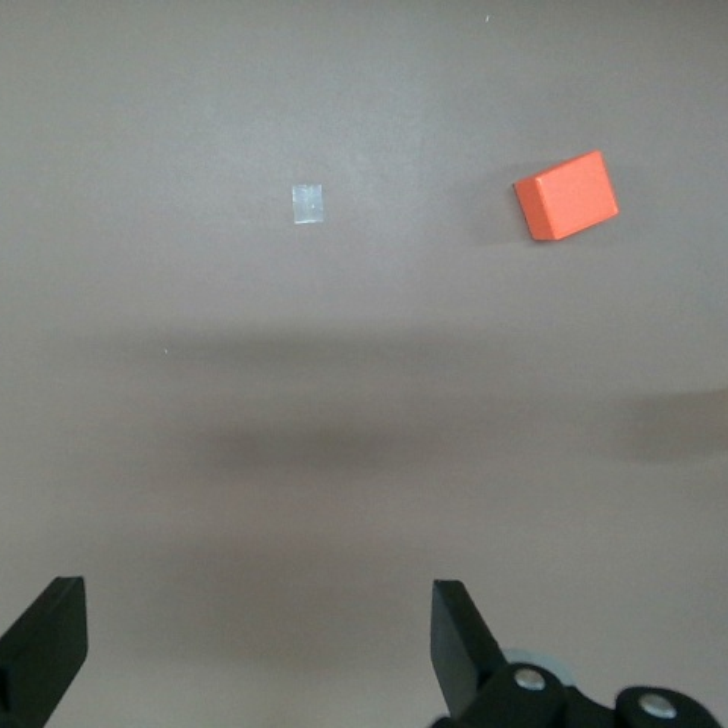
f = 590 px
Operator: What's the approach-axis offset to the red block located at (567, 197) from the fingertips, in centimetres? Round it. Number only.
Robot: 29
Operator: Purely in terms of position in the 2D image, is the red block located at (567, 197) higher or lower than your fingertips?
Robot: higher
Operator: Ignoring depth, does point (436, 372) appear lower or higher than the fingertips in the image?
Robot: higher
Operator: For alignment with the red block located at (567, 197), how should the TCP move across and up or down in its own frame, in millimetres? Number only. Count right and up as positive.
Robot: (+213, +167)
